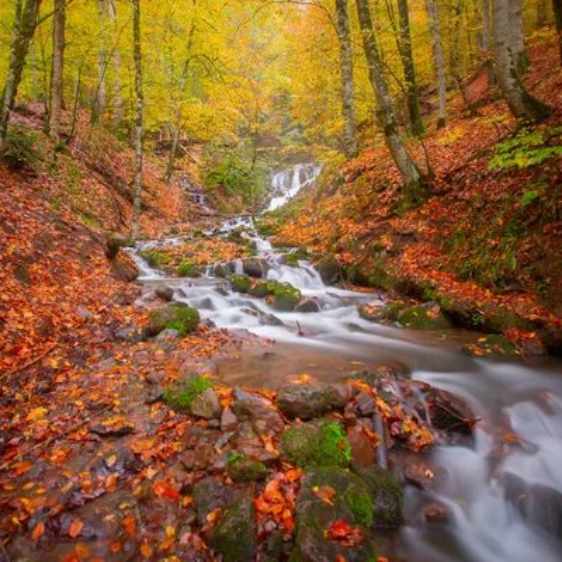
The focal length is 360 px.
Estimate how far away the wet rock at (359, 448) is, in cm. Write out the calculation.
Edges: (358, 426), (366, 465)
Real size ≈ 38.5 cm
Apparent size = √((366 − 358)² + (465 − 426)²) = 40 px
Depth = focal length × real size ÷ apparent size = 360 × 38.5 ÷ 40 = 346.5 cm
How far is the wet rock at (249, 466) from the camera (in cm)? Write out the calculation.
Edges: (226, 468), (267, 468)
Real size ≈ 34.0 cm
Apparent size = 267 − 226 = 41 px
Depth = focal length × real size ÷ apparent size = 360 × 34.0 ÷ 41 = 298.5 cm
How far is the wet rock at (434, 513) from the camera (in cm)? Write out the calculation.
Edges: (415, 514), (450, 514)
Real size ≈ 31.3 cm
Apparent size = 450 − 415 = 35 px
Depth = focal length × real size ÷ apparent size = 360 × 31.3 ÷ 35 = 321.9 cm
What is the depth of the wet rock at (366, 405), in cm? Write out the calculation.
Edges: (365, 392), (365, 416)
Real size ≈ 26.1 cm
Apparent size = 416 − 392 = 24 px
Depth = focal length × real size ÷ apparent size = 360 × 26.1 ÷ 24 = 391.5 cm
